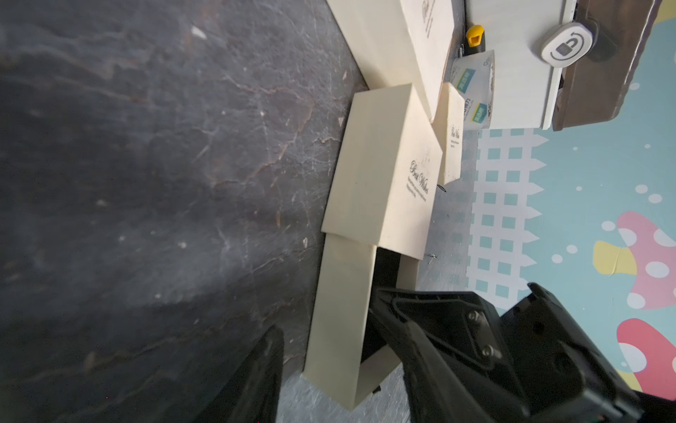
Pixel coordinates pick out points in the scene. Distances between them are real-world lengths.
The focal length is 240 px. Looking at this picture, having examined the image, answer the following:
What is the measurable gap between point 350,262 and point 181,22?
0.108 m

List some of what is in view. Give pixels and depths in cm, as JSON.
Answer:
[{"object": "jewelry box", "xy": [380, 173], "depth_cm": 12.2}]

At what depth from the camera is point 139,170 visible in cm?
6.4

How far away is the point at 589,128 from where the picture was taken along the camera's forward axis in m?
0.570

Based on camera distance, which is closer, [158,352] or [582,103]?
[158,352]

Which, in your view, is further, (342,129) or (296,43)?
(342,129)

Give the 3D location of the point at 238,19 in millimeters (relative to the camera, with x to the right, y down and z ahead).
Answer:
(-36, -61, 83)

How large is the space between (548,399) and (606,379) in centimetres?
2.8

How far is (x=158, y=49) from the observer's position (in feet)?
0.215

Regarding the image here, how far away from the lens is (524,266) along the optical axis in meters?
0.631

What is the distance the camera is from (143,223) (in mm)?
66

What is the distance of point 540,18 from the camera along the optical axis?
1.121 feet

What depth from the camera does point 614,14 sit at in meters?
0.330

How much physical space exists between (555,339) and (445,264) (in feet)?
0.995

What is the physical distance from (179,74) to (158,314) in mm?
67

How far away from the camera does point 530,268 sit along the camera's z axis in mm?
622

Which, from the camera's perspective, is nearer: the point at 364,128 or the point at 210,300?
the point at 210,300

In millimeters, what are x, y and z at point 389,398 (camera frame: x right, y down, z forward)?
(48, 181, 236)
